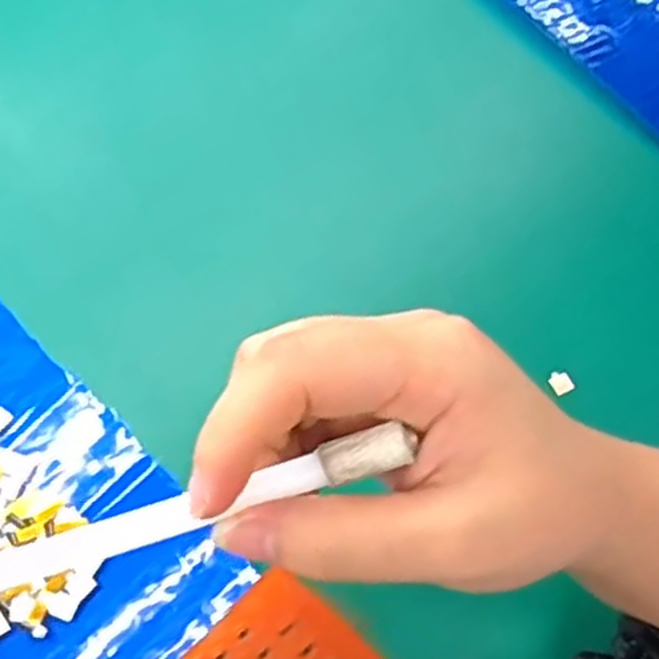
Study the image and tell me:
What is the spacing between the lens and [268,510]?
0.190 metres

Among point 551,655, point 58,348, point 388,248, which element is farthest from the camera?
point 388,248

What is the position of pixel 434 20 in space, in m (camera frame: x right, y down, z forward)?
(0.057, -0.161, 0.470)

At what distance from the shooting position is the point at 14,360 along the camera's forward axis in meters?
0.374

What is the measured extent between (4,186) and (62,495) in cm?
15.4

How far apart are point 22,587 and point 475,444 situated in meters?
0.209

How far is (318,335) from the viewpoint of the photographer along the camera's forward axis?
0.187m

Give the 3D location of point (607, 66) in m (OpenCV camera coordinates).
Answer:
(0.141, -0.131, 0.435)

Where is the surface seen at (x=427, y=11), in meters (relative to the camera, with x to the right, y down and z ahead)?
(0.054, -0.167, 0.474)

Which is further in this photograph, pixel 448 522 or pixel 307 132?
pixel 307 132

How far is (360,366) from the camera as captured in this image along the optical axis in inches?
7.27

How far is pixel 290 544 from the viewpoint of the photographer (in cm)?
18.7

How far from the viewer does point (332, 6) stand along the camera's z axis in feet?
1.585

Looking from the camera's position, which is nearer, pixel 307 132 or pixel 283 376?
pixel 283 376

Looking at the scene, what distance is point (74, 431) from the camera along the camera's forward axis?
355 mm

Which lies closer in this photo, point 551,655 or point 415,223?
point 551,655

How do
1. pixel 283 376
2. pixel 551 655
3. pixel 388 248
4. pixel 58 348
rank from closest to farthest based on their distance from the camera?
pixel 283 376 → pixel 551 655 → pixel 58 348 → pixel 388 248

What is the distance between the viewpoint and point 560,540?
0.198 meters

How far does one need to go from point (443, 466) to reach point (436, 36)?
329 millimetres

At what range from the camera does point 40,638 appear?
31.5cm

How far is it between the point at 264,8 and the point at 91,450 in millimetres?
262

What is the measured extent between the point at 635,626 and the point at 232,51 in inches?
13.63

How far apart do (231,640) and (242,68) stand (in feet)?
1.018
